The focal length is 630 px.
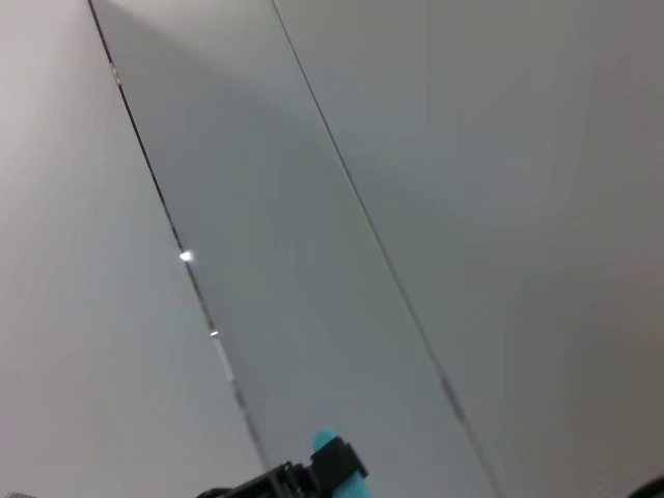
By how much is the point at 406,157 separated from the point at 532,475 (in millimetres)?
343

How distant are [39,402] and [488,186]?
2.028 ft

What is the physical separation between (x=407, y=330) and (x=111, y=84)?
71.1 cm

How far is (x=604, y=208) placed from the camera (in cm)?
52.1

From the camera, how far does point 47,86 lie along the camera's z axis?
1.015m

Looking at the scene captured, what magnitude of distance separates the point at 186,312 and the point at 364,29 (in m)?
0.518

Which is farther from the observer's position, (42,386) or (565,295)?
(42,386)

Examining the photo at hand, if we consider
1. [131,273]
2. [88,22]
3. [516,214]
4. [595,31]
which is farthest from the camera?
[88,22]

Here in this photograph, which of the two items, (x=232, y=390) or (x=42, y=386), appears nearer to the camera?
(x=42, y=386)

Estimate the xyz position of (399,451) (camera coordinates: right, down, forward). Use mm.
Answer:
(72, 240, 752)

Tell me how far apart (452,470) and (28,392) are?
1.754 ft

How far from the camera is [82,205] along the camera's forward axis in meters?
0.959

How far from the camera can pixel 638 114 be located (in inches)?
19.44

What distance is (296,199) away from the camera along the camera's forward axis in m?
0.807

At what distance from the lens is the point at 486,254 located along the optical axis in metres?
0.612

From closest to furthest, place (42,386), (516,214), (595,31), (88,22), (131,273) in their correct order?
(595,31) < (516,214) < (42,386) < (131,273) < (88,22)

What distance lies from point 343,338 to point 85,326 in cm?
37.1

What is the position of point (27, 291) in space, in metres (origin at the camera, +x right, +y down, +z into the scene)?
(-0.422, 0.055, 0.860)

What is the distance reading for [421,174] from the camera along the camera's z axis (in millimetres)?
652

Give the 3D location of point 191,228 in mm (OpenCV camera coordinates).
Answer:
(-236, -35, 1003)

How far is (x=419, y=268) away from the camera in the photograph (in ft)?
2.218

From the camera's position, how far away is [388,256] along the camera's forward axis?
706 millimetres

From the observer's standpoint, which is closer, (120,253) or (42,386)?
(42,386)
